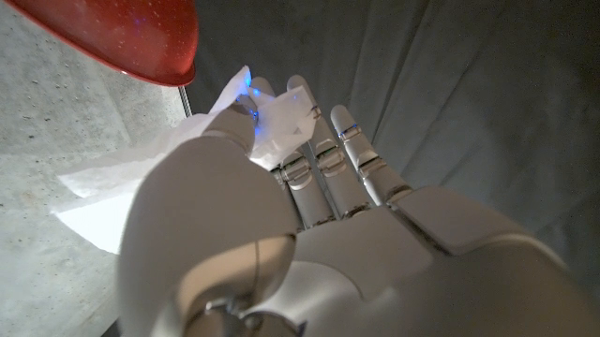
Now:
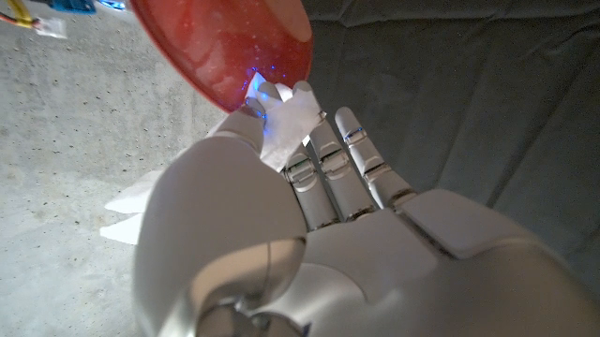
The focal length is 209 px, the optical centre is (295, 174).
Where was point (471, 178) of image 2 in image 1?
[374, 77]
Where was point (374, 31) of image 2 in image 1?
out of view
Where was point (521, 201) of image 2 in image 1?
[406, 90]
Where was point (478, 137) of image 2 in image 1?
[377, 39]
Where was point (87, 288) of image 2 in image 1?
[50, 262]
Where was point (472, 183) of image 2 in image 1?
[375, 82]
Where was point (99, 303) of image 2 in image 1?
[71, 270]
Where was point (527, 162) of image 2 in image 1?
[409, 56]
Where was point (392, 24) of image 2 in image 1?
out of view
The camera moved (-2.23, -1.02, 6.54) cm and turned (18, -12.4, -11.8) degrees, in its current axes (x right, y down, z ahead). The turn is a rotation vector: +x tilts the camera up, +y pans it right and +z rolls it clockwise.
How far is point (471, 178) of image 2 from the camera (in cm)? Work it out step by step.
Match in image 1: (374, 77)
Lens distortion: small, but non-square pixels can throw off triangulation
Estimated depth ≈ 38.1 cm
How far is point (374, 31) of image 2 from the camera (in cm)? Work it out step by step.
Match in image 1: out of view, so can't triangulate
Estimated depth ≈ 45.9 cm
